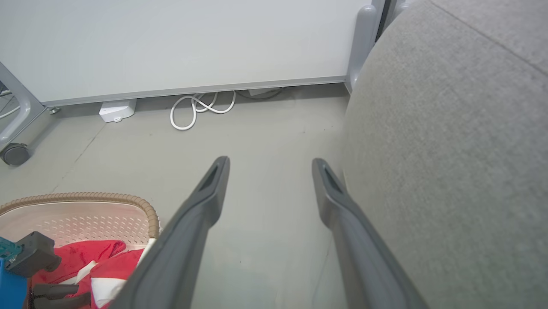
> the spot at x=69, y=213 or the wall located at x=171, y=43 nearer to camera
The spot at x=69, y=213.
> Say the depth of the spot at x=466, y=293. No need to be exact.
About 95 millimeters.
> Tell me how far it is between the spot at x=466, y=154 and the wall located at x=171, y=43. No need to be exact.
About 579 millimeters.
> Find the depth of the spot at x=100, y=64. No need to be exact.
About 527 millimeters.
